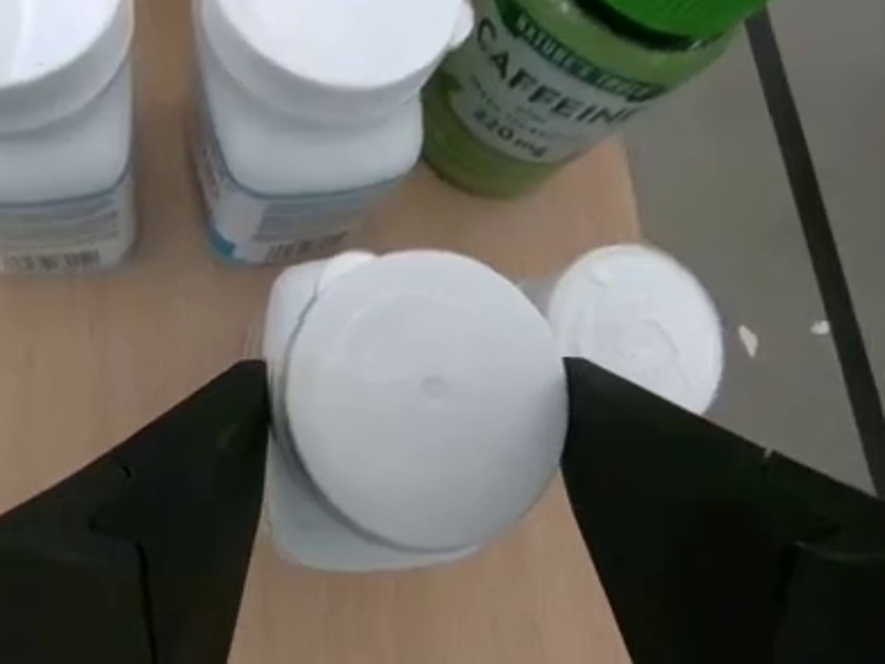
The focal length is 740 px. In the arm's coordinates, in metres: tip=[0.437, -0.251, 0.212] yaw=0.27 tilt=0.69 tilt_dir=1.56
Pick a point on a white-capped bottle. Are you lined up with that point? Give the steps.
White-capped bottle: at (417, 394)
Where the gripper would land if lowered straight down: (409, 382)
Offset right in the image ≈ -0.004 m
Offset up in the image ≈ -0.004 m
Image right, in the arm's axes = (cos(yaw), sin(yaw)) = (cos(0.27), sin(0.27)) = (0.964, 0.267)
Image up, in the arm's axes = (-sin(yaw), cos(yaw)) = (-0.267, 0.964)
Move = offset right × image right + offset up × image up = -0.004 × (0.964, 0.267) + (-0.004) × (-0.267, 0.964) = (-0.003, -0.005) m
Goal = tip + move = (0.437, -0.251) + (-0.003, -0.005) = (0.434, -0.256) m
Length of the move = √((-0.003)² + (-0.005)²) = 0.006 m
Lined up (within 0.02 m)? 0.006 < 0.02, so yes
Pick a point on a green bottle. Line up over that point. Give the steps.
Green bottle: at (606, 5)
Where the gripper would land if lowered straight down: (409, 382)
Offset right in the image ≈ 0.036 m
Offset up in the image ≈ 0.067 m
Image right, in the arm's axes = (cos(yaw), sin(yaw)) = (cos(0.27), sin(0.27)) = (0.964, 0.267)
Image up, in the arm's axes = (-sin(yaw), cos(yaw)) = (-0.267, 0.964)
Move = offset right × image right + offset up × image up = 0.036 × (0.964, 0.267) + 0.067 × (-0.267, 0.964) = (0.017, 0.074) m
Goal = tip + move = (0.437, -0.251) + (0.017, 0.074) = (0.454, -0.177) m
Length of the move = √(0.017² + 0.074²) = 0.076 m
Lined up before the move (within 0.02 m)? 0.076 ≥ 0.02, so no
